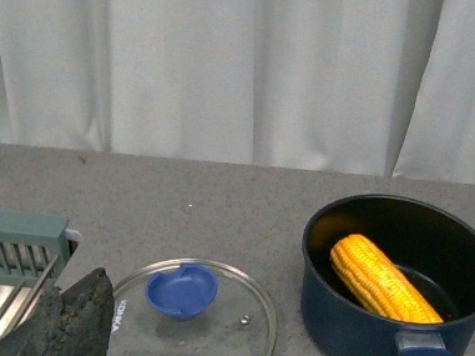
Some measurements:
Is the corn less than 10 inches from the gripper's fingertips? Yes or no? no
